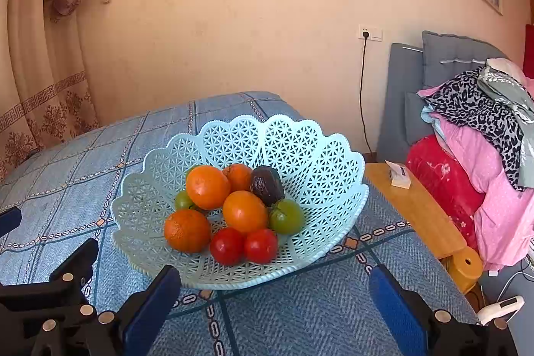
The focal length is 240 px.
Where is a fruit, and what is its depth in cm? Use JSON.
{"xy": [244, 211], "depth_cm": 18.2}
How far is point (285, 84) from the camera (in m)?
1.145
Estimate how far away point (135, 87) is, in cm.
94.2
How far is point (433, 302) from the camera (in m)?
0.142
